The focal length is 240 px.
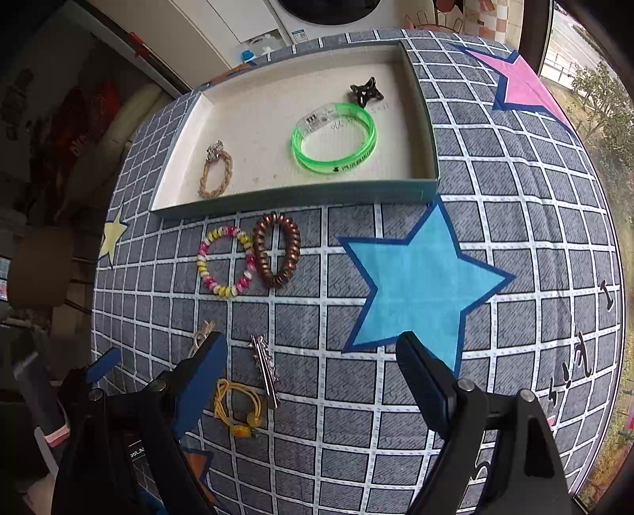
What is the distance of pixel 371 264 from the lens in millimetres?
174

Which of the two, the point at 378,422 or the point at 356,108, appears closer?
the point at 378,422

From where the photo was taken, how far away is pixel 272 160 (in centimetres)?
22.0

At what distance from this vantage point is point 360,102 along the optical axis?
0.184m

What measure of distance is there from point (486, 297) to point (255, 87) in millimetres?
365

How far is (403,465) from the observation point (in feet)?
0.438

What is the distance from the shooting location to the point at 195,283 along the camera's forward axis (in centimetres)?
22.8

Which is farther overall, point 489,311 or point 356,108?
point 356,108

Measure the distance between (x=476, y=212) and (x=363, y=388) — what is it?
6.20 inches

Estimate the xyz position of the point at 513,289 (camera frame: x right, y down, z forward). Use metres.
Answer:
(0.149, 0.014, 0.133)

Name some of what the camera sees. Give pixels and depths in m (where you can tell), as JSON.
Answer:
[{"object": "pink-yellow bead bracelet", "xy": [225, 260]}, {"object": "braided rope bracelet", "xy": [216, 170]}, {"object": "brown spiral hair tie", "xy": [277, 249]}, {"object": "green bangle", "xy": [335, 141]}, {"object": "blue star", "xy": [419, 281], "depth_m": 0.160}, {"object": "washing machine", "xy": [328, 8]}]

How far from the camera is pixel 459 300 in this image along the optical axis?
14.8 cm

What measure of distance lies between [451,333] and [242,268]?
0.579ft

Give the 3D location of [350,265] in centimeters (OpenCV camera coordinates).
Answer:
(2.9, -0.4, 18.0)

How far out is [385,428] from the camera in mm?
146

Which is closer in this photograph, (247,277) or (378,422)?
(378,422)

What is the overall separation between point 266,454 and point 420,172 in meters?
0.274

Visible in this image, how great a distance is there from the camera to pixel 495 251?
143mm
